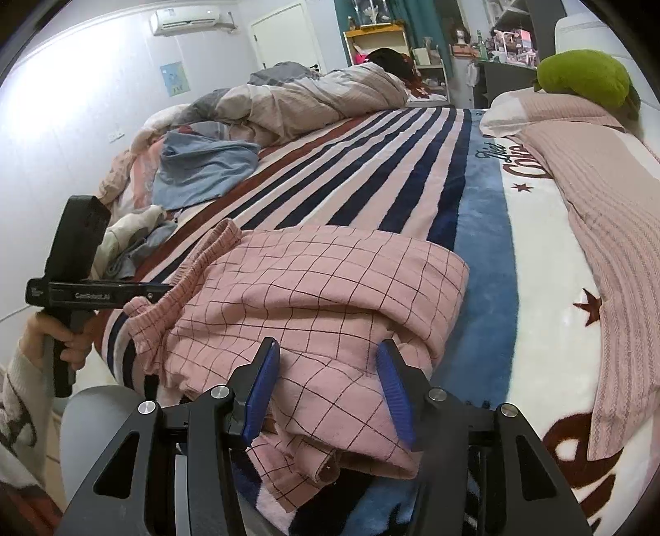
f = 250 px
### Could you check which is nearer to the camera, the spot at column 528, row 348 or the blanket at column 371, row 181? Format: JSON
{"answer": "spot at column 528, row 348"}

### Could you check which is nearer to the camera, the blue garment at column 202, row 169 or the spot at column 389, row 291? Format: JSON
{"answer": "spot at column 389, row 291"}

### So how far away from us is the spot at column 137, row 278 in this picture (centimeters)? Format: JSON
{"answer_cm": 34.4}

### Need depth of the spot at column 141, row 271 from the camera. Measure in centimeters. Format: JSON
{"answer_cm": 35.8}

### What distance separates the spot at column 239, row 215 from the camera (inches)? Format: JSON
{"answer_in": 16.1}

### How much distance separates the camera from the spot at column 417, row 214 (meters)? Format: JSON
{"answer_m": 0.292}

